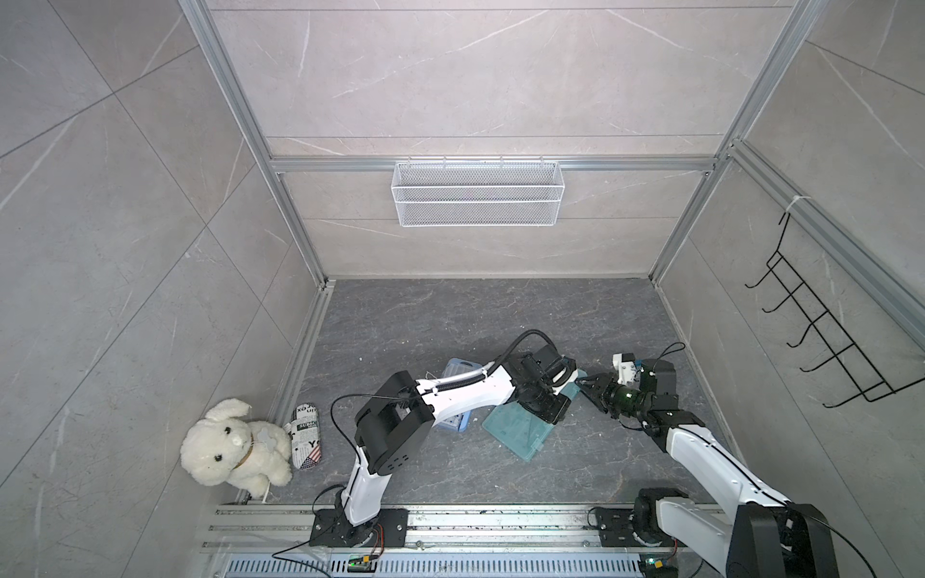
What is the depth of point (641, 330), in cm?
109.1
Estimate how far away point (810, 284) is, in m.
0.712
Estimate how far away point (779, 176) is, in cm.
76.3
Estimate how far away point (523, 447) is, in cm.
80.1
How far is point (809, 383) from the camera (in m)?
0.721
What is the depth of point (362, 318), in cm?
112.8
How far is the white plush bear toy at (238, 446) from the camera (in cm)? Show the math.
True size ≈ 22.3 cm
Endpoints: (186, 432), (291, 461)
Size in the image = √((291 - 186)² + (461 - 432)²) = 109 px
Focal length ≈ 350 px
Distance from the camera = focal length · true size / size in the image = 350 · 22.3 / 109 = 71.6 cm
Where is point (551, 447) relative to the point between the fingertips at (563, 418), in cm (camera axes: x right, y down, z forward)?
-1.8, 8.5, 4.1
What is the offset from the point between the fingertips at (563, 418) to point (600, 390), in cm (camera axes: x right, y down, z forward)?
6.0, -8.2, -7.2
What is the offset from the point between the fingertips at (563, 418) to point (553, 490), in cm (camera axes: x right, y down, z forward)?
-2.9, 15.7, -2.3
